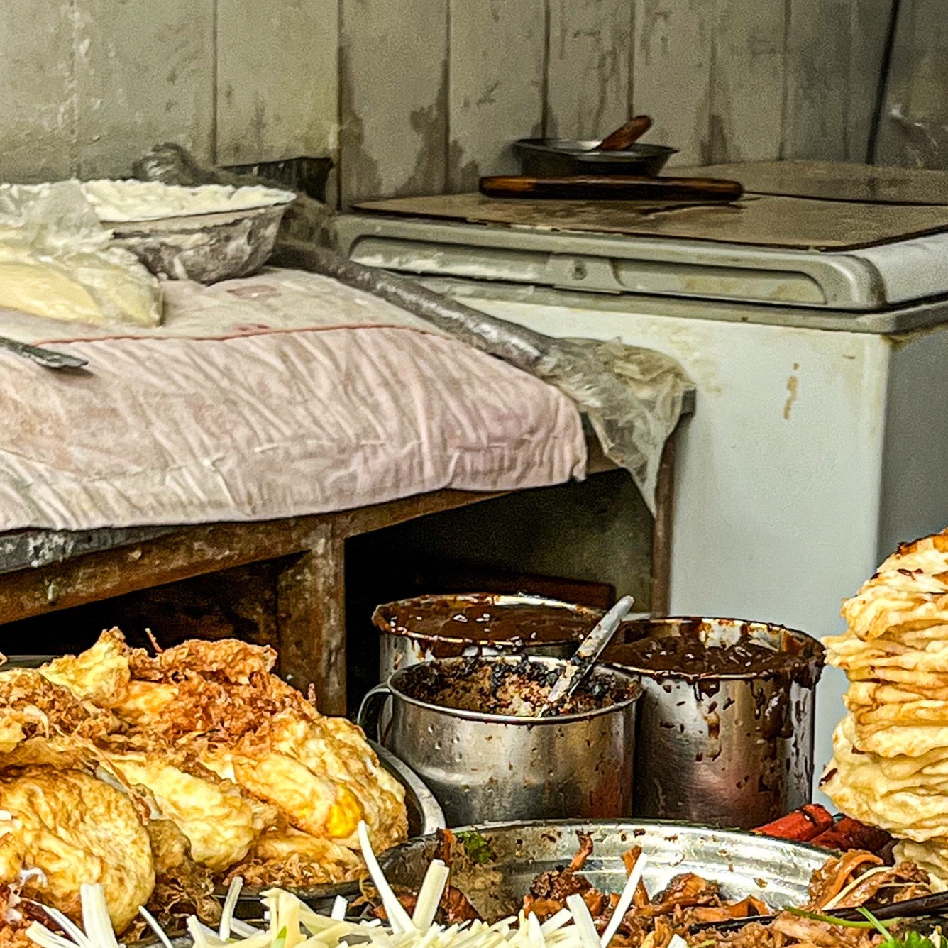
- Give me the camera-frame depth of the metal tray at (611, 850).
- Roughly 150 cm.
